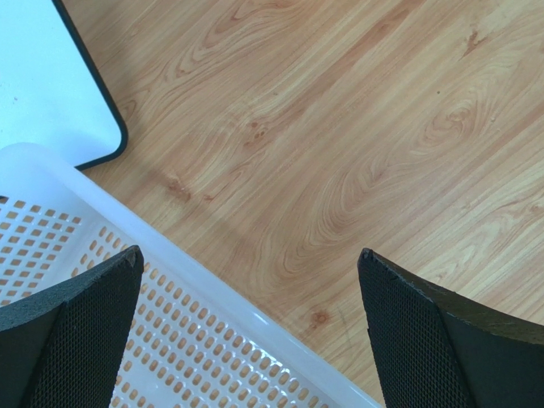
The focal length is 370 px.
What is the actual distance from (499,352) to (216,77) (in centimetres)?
33.1

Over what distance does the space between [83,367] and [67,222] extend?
264mm

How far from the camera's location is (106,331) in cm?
10.8

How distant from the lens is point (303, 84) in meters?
0.334

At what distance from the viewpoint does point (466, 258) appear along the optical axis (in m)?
0.296

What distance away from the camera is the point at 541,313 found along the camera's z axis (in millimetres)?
283

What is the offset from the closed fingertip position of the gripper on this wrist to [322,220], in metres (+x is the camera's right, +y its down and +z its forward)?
(0.051, -0.006, 0.168)

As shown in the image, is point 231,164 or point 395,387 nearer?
point 395,387

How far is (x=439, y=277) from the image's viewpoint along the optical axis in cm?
29.7

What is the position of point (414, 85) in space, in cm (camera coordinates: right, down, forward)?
(12.0, -10.0, 31.9)

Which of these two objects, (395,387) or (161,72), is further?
(161,72)

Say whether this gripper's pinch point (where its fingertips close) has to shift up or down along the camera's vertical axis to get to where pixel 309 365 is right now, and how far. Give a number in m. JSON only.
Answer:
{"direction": "down", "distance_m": 0.068}

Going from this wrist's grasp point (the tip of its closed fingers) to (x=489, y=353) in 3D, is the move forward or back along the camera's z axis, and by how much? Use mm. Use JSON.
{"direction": "back", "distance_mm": 80}

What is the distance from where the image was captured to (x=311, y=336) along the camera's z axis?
1.003 feet

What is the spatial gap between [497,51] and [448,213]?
0.141m

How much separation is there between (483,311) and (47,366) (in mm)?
100

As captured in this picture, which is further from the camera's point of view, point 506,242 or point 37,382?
point 506,242

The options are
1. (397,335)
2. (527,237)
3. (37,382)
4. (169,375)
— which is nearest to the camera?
(37,382)

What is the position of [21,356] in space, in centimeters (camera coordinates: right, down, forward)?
(-4.8, 2.9, 6.7)

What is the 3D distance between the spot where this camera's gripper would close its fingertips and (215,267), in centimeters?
18.5

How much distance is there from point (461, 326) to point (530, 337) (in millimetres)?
13

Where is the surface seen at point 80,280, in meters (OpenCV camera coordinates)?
(-0.055, 0.022, 0.101)

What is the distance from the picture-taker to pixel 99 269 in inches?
4.38

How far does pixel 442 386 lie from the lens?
0.084 m

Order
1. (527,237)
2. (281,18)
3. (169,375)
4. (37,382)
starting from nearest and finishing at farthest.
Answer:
(37,382) → (527,237) → (169,375) → (281,18)

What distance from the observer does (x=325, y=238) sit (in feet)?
1.031
